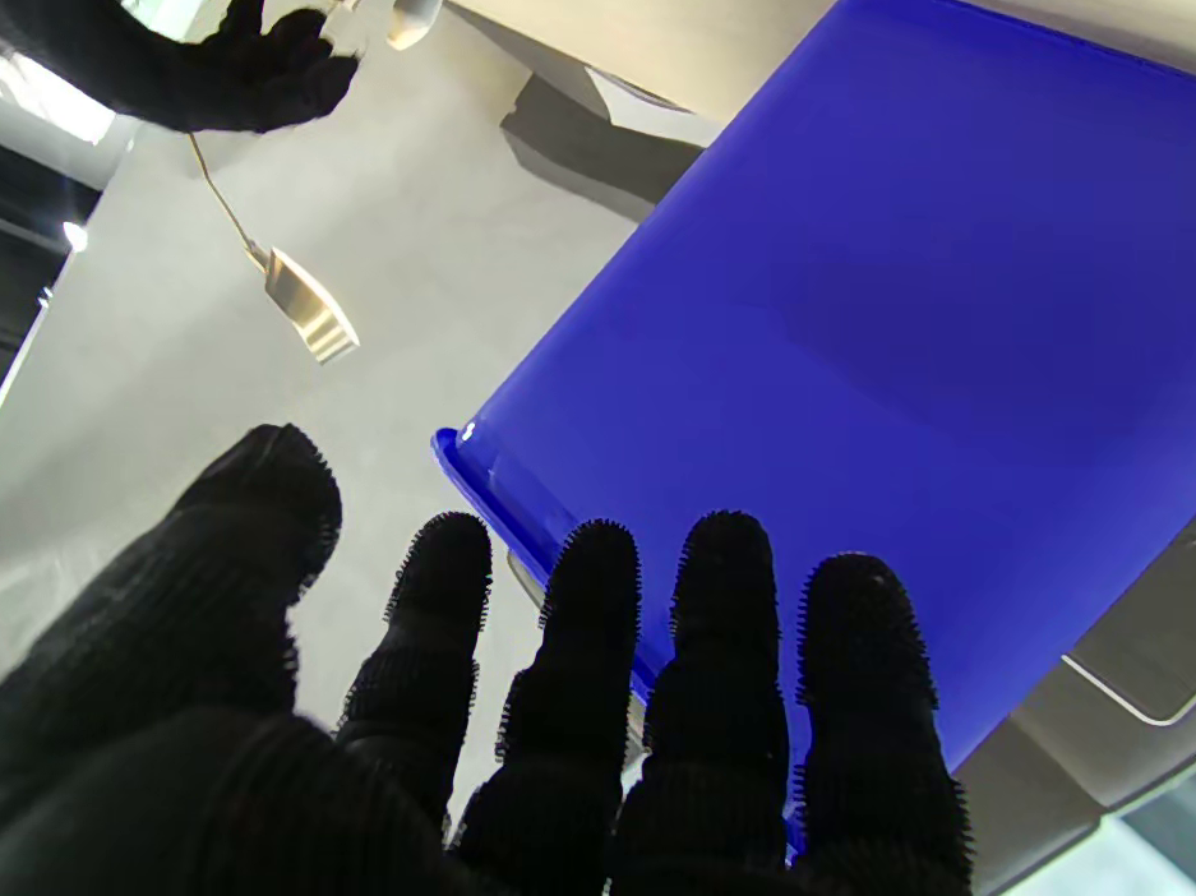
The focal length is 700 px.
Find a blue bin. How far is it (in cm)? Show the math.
Location: (950, 332)
Edges: (708, 150), (1151, 559)
Apparent span = sqrt((1151 - 708)^2 + (559 - 150)^2) = 603 px
Actual span ≈ 19.7 cm
Depth = focal length * actual span / apparent span = 700 * 19.7 / 603 = 22.9 cm
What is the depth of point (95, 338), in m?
0.988
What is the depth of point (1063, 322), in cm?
20.3
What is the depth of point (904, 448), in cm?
21.8
